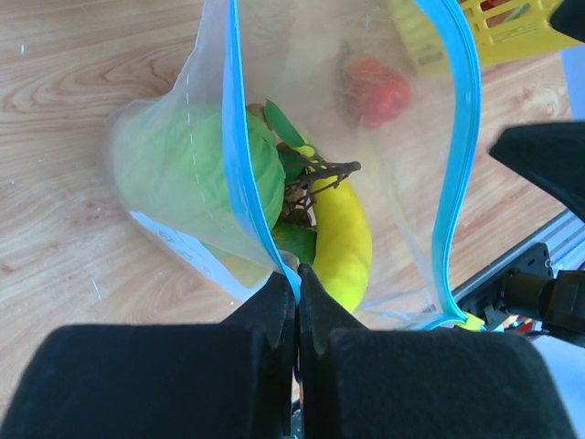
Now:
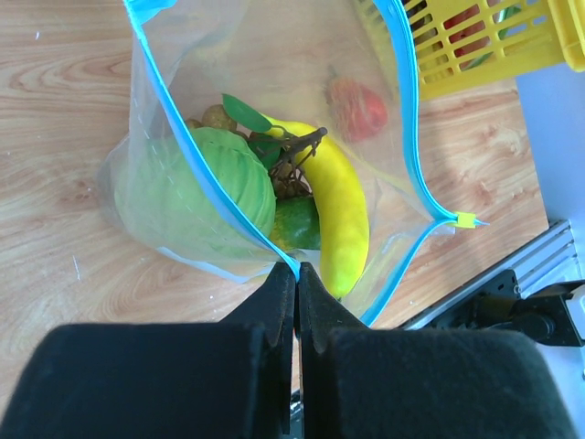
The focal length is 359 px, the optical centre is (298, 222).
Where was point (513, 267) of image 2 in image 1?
[545, 239]
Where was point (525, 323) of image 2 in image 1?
[556, 308]
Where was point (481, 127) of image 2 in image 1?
[514, 90]
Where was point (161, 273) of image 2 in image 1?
[180, 284]
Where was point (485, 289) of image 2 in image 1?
[514, 266]
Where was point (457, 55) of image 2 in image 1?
[490, 25]
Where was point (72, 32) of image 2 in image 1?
[59, 40]
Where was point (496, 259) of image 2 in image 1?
[527, 233]
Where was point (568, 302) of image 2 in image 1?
out of view
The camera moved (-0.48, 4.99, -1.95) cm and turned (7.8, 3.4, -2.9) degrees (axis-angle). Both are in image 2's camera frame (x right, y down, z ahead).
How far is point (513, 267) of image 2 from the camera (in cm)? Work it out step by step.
Match in image 1: (545, 239)
Lens distortion: small
With the camera's turn undone = (545, 239) rotated by (-7.8, -3.4, 2.9) degrees = (516, 299)
Shift in y = 299 − 267 = 32 px
Pixels from centre = 299 − 222 = 77 px
Depth = (focal length × move down − pixels from centre × move ahead) ÷ shift = (359 × 4.99 − 77 × (-1.95)) ÷ 32 = (1791.41 − (-150.15)) ÷ 32 = 1941.56 ÷ 32 = 60.7 cm
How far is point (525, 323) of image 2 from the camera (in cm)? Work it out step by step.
Match in image 1: (556, 308)
Lens distortion: small
With the camera's turn undone = (556, 308) rotated by (-7.8, -3.4, 2.9) degrees = (530, 370)
Shift in y = 370 − 323 = 47 px
Pixels from centre = 370 − 222 = 148 px
Depth = (focal length × move down − pixels from centre × move ahead) ÷ shift = (359 × 4.99 − 148 × (-1.95)) ÷ 47 = (1791.41 − (-288.6)) ÷ 47 = 2080.01 ÷ 47 = 44.3 cm
